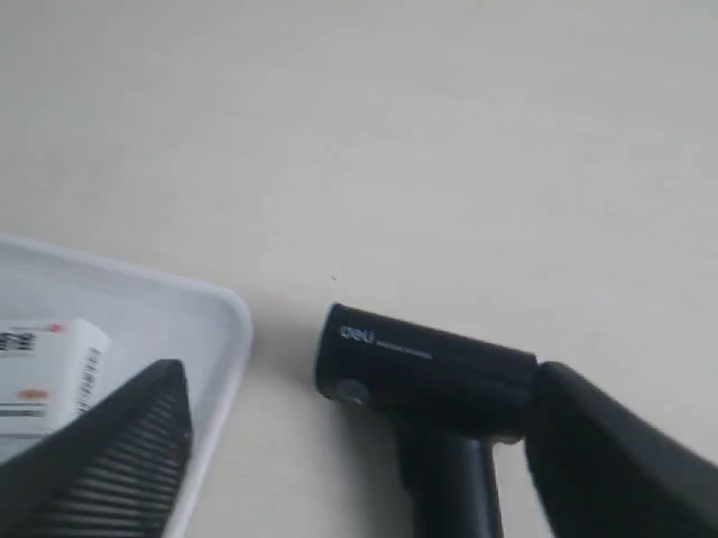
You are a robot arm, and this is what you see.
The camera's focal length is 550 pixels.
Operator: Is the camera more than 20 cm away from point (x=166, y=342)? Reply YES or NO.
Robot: YES.
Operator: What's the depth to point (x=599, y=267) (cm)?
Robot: 31.6
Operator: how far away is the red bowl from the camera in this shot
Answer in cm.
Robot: Not visible.
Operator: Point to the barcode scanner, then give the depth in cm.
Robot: (x=426, y=363), 23.0 cm
